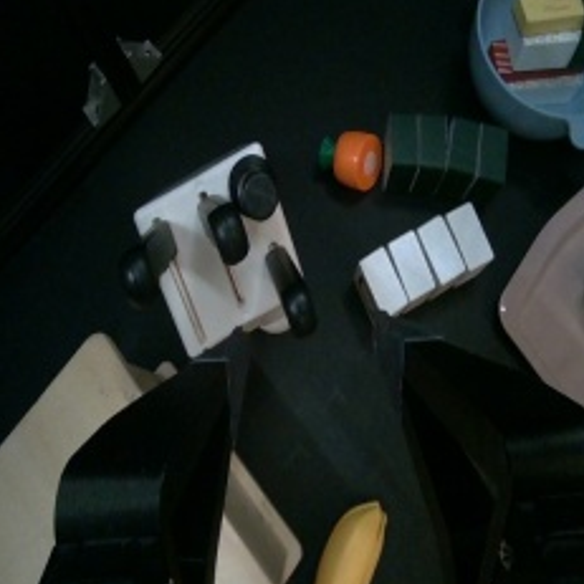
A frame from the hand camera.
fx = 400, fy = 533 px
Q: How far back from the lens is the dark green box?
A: 30.3 centimetres
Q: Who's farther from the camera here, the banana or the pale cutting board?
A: the banana
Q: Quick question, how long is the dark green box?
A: 8.9 centimetres
